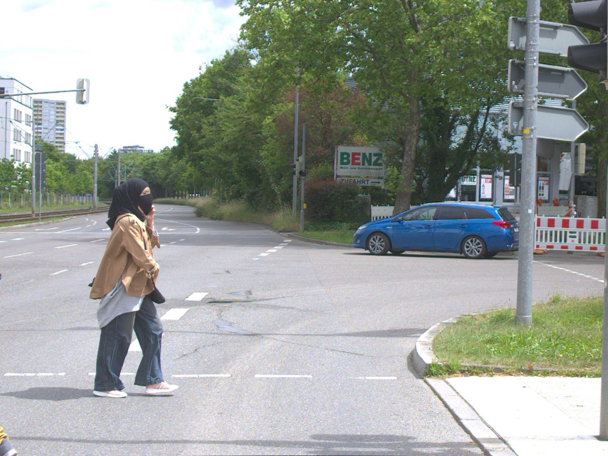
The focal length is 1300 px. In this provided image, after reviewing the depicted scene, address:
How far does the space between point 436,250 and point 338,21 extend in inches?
473

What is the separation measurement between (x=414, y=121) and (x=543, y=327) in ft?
128

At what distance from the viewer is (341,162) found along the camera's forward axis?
59.6 m

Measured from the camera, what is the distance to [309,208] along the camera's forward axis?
55.4 m

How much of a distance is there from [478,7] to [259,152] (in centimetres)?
3215

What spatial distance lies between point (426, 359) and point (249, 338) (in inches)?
119

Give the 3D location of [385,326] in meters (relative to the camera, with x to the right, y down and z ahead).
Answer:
(0.96, 1.16, 15.45)

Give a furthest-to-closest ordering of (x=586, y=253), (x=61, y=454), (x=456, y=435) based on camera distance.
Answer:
(x=586, y=253), (x=456, y=435), (x=61, y=454)

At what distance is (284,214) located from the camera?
64967mm

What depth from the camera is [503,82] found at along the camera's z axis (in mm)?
43330

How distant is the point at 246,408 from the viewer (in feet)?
31.3

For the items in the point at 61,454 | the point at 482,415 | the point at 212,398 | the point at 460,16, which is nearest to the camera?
the point at 61,454

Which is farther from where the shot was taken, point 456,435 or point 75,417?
point 75,417

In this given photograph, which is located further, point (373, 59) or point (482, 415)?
point (373, 59)

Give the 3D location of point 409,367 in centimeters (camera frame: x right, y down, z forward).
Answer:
(97, 128, 1197)

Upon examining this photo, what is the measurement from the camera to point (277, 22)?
139ft

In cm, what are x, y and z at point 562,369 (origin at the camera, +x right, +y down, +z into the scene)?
(220, 120, 1111)

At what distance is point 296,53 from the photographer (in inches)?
1665

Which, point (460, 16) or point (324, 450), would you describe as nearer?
point (324, 450)

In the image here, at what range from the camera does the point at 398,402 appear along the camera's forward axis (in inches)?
395

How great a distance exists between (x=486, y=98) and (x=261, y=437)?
36162 millimetres

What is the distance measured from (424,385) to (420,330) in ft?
14.1

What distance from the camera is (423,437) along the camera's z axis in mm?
8546
